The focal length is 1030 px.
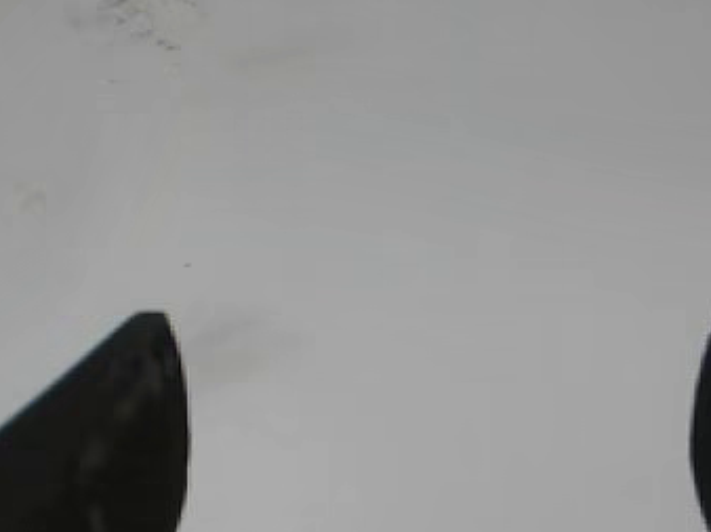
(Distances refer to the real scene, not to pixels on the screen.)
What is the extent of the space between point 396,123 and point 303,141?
0.039m

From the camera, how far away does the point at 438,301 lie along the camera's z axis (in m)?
0.383

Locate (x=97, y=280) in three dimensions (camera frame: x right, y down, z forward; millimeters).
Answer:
(-97, 5, 406)

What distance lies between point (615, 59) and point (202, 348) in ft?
0.692

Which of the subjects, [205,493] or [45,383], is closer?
[205,493]

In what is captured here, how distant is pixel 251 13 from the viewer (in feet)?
1.555

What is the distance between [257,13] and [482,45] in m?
0.106

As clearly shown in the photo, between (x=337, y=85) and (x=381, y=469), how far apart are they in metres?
0.174

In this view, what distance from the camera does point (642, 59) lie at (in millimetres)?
433

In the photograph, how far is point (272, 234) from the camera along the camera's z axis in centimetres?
40.8

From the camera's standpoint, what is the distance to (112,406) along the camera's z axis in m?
0.098

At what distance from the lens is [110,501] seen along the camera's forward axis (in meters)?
0.098

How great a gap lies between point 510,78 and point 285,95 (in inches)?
3.84

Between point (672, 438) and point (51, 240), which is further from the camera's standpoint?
point (51, 240)

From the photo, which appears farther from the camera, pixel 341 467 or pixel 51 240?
pixel 51 240

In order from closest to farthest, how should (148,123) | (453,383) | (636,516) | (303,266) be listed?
1. (636,516)
2. (453,383)
3. (303,266)
4. (148,123)

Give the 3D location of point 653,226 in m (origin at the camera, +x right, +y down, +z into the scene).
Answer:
(0.115, -0.015, 0.390)

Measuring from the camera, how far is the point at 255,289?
0.395 meters

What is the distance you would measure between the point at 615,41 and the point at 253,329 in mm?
202

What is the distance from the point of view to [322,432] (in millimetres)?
362

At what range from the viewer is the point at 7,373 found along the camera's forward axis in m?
0.389

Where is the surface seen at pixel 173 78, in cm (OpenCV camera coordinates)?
(-7.9, -8.2, 45.7)

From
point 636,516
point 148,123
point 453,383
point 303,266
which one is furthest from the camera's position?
point 148,123
